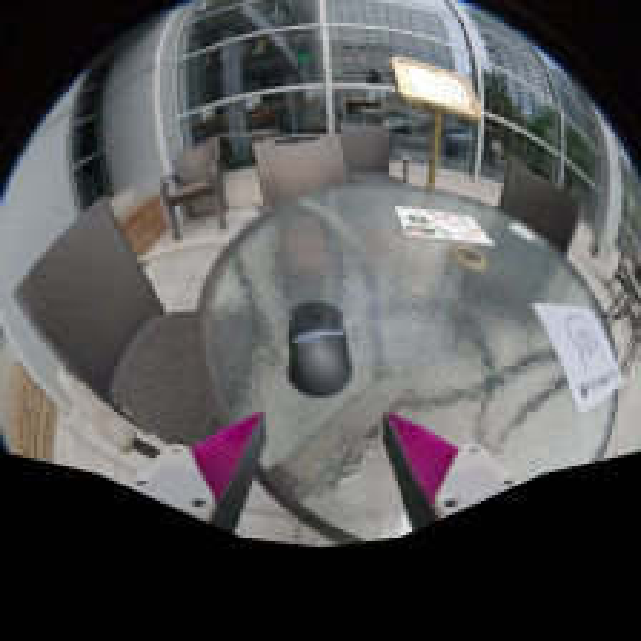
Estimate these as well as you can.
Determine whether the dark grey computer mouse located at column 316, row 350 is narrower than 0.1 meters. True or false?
true
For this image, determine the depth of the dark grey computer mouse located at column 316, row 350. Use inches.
9 inches.
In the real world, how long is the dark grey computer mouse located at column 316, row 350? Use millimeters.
Maybe 96 millimeters.
